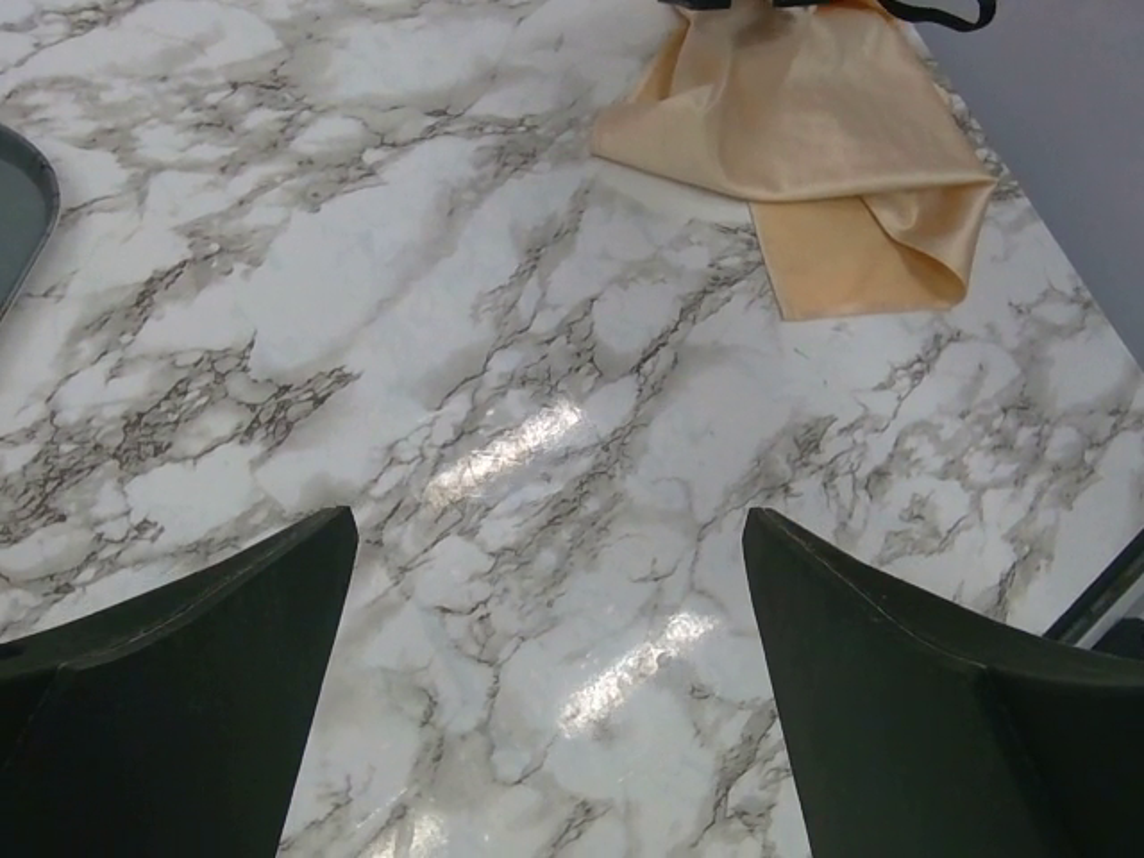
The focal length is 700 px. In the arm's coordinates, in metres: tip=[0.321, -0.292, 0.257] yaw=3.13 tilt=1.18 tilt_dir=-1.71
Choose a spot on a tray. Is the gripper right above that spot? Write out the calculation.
Tray: at (29, 188)
Going straight down, the gripper lands at: (431, 594)
Offset right in the picture: about -0.214 m
Offset up in the picture: about 0.195 m
Picture right, in the arm's axes = (cos(yaw), sin(yaw)) = (cos(3.13), sin(3.13)) = (-1.000, 0.012)
Picture up, in the arm's axes = (-sin(yaw), cos(yaw)) = (-0.012, -1.000)
Move = offset right * picture right + offset up * picture up = -0.214 * (-1.000, 0.012) + 0.195 * (-0.012, -1.000) = (0.212, -0.198) m
Target = tip + move = (0.321, -0.292) + (0.212, -0.198) = (0.533, -0.490) m
Length of the move = sqrt(0.212^2 + (-0.198)^2) = 0.290 m
Lined up (within 0.02 m)? 0.290 >= 0.02, so no
